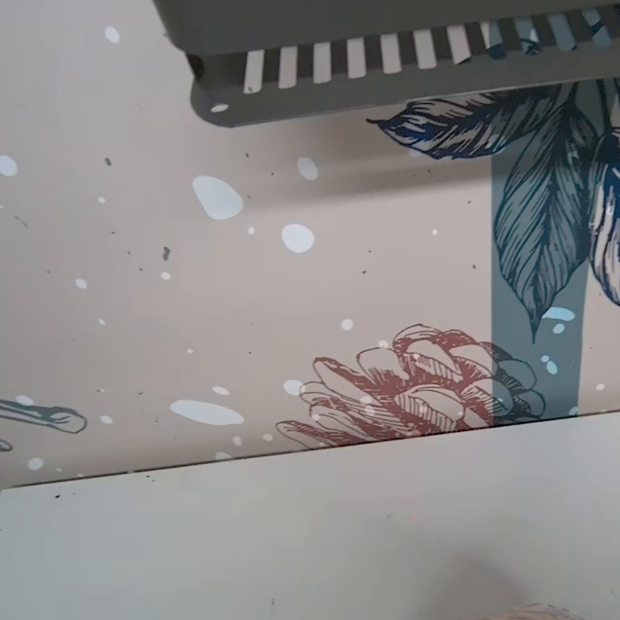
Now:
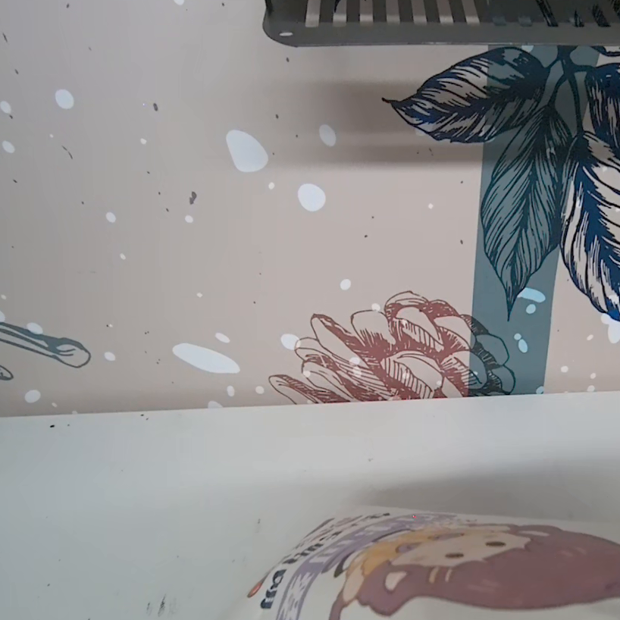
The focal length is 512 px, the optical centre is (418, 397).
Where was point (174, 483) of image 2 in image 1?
[183, 558]
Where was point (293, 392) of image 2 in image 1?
[304, 436]
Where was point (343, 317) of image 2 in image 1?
[349, 357]
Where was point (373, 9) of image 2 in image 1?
[330, 58]
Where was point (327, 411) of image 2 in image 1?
[339, 458]
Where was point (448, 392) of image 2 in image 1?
[471, 422]
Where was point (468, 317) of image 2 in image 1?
[488, 344]
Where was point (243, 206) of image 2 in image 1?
[223, 256]
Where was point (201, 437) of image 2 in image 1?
[209, 499]
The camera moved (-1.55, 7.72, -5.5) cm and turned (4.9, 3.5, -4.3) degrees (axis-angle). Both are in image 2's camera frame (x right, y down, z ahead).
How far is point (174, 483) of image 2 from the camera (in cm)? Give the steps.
Match in image 1: (183, 558)
Lens distortion: small, but non-square pixels can throw off triangulation
Depth by eye ≈ 47.3 cm
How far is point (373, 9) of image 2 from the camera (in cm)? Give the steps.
Match in image 1: (330, 58)
Lens distortion: small, but non-square pixels can throw off triangulation
Depth by eye ≈ 26.1 cm
